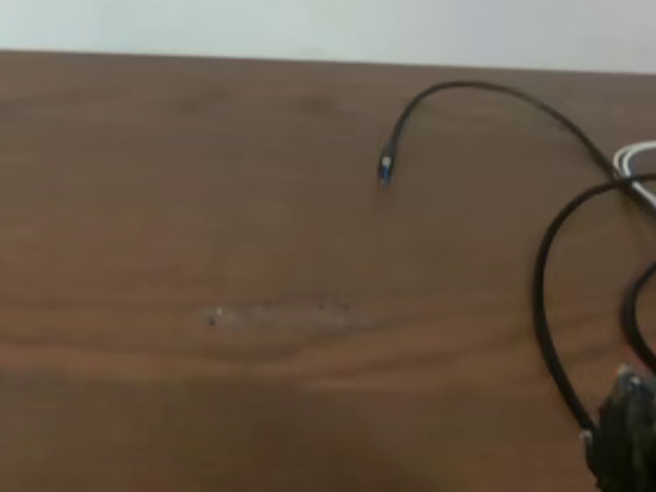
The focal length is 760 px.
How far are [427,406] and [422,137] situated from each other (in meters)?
0.244

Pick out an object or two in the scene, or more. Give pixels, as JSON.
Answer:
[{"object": "black cable", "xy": [540, 291]}]

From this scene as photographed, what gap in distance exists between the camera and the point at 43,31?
56.9cm

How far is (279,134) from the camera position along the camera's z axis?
51.3 cm

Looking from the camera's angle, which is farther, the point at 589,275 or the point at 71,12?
the point at 71,12

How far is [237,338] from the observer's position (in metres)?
0.352

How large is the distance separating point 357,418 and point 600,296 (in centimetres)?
16.0

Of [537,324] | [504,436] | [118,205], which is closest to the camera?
[504,436]

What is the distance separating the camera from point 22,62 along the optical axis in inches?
22.02

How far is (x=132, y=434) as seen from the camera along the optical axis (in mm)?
300

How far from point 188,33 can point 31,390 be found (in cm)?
36.4

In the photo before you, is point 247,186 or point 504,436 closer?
point 504,436

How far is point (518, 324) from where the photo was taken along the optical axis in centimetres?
38.9

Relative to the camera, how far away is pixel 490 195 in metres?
0.484

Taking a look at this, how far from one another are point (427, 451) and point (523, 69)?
16.63 inches

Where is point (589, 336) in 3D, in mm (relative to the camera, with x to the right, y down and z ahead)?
(121, 42, 390)

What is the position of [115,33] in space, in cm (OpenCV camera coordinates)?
(-16.9, -17.0, 58.0)

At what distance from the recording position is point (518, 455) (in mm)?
323
